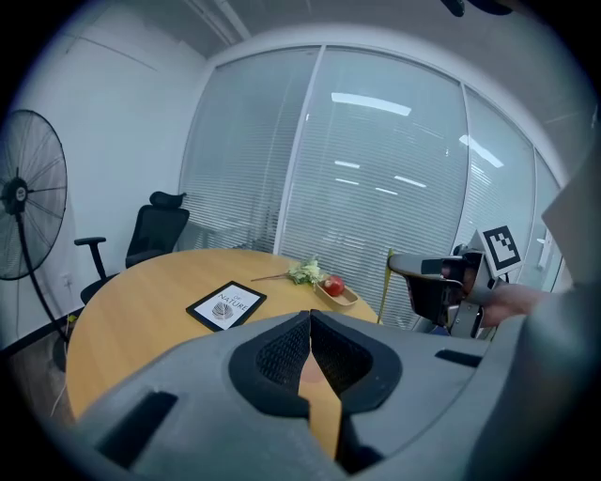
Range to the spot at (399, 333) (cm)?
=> about 6.0 cm
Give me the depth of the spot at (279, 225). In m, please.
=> about 0.831 m
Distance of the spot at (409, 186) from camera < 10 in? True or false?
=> false
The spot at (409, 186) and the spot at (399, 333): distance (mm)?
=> about 879 mm
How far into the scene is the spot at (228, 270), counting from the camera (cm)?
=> about 56.0 cm
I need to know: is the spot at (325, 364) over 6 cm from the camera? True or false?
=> true
